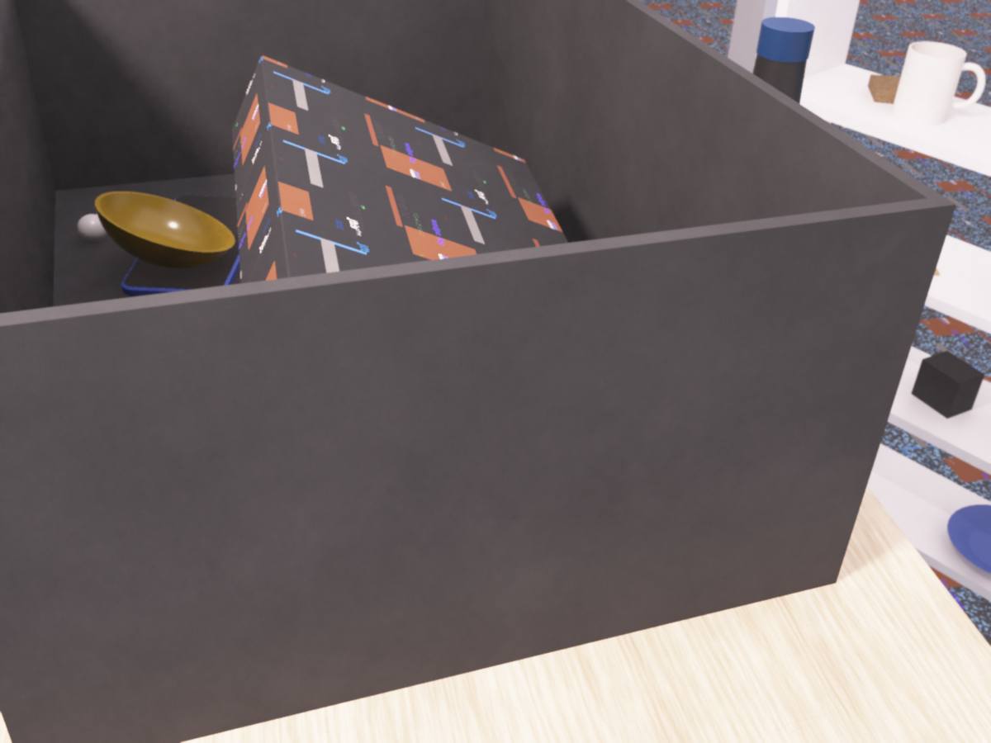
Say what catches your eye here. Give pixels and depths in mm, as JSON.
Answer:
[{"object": "bulb", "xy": [91, 229], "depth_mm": 808}]

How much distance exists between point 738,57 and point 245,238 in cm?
259.8

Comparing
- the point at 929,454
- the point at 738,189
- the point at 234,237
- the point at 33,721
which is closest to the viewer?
the point at 33,721

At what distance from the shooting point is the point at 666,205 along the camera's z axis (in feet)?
2.144

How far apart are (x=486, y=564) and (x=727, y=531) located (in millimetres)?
123

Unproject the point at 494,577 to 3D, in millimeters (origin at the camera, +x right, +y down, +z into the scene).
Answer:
(-1, 92, 463)

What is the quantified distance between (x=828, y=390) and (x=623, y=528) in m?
0.111

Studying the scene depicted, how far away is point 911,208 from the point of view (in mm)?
423

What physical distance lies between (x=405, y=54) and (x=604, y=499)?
59.5cm

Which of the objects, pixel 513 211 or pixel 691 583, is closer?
pixel 691 583

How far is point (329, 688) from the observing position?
1.538 feet

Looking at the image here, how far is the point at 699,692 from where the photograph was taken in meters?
0.491

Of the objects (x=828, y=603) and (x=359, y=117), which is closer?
(x=828, y=603)

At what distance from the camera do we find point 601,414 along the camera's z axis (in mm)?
429

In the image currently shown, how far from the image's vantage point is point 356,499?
1.351ft

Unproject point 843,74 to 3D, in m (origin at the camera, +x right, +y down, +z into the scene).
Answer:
(0.567, -0.483, 1.696)

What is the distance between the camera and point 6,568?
0.376 m

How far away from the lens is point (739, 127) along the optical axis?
22.06 inches
